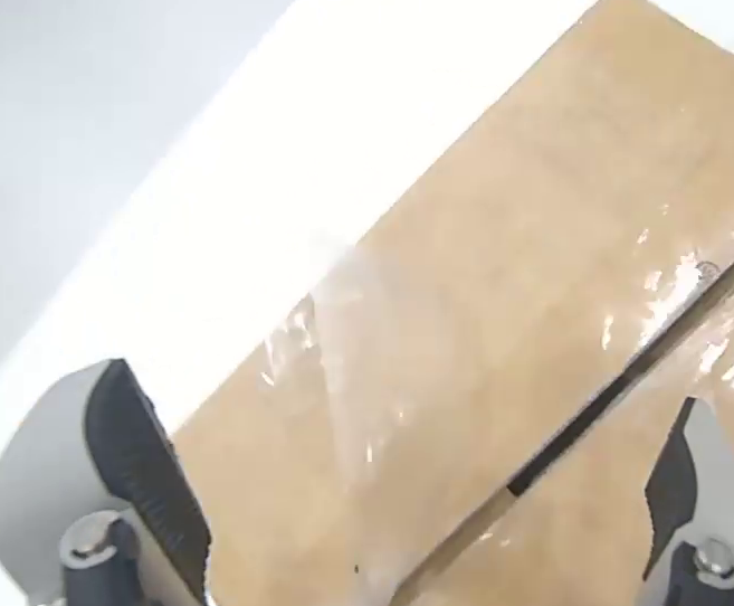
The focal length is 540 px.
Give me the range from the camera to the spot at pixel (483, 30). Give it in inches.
The camera is 17.5 inches from the spot at pixel (483, 30).

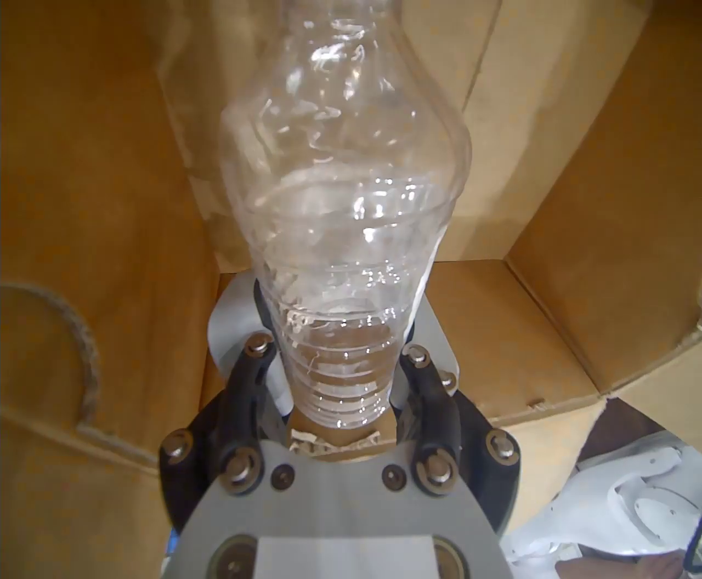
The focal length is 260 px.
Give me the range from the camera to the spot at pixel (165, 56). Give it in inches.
The camera is 4.7 inches from the spot at pixel (165, 56).

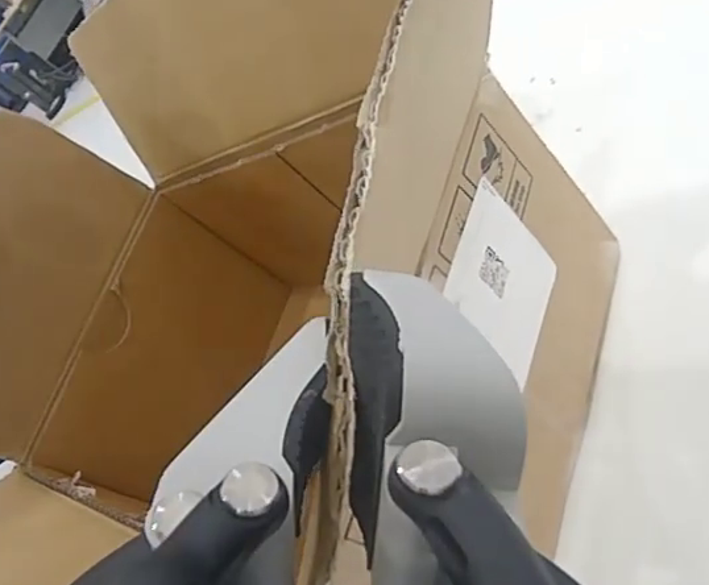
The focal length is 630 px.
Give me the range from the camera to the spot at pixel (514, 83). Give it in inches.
The camera is 20.5 inches from the spot at pixel (514, 83).

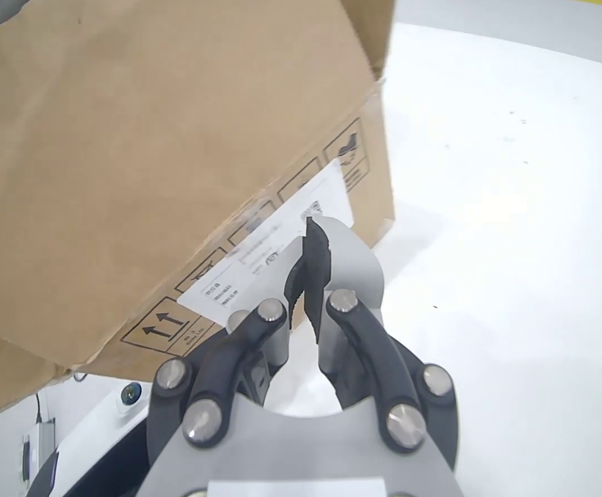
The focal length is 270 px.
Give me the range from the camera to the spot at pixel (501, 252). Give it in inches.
The camera is 9.3 inches from the spot at pixel (501, 252).

